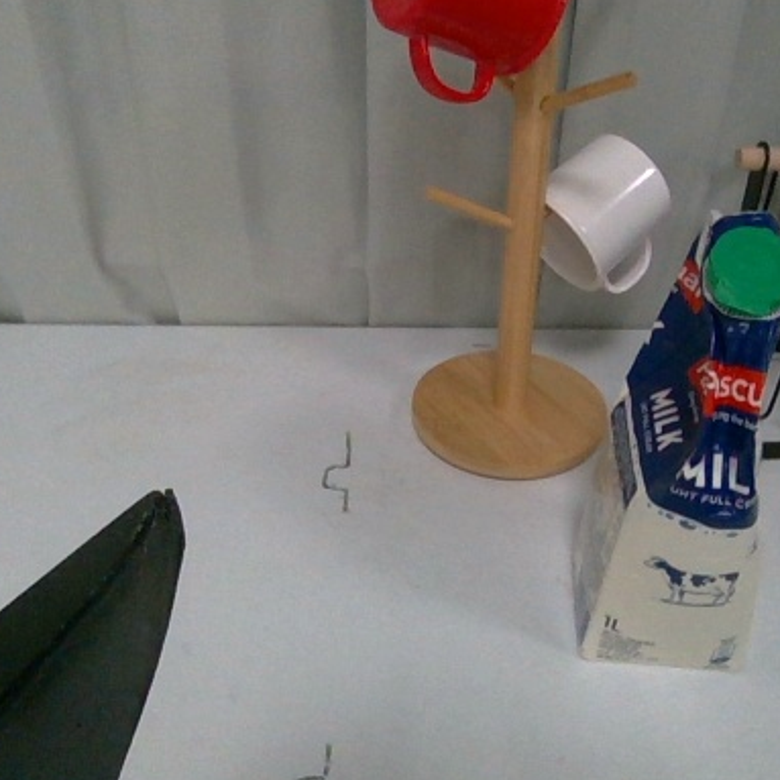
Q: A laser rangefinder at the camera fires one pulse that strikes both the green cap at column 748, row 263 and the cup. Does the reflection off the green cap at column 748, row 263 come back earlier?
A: Yes.
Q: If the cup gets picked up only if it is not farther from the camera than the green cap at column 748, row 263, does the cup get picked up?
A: No.
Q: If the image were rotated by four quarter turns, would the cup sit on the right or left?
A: Right.
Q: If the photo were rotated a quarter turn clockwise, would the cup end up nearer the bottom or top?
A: Bottom.
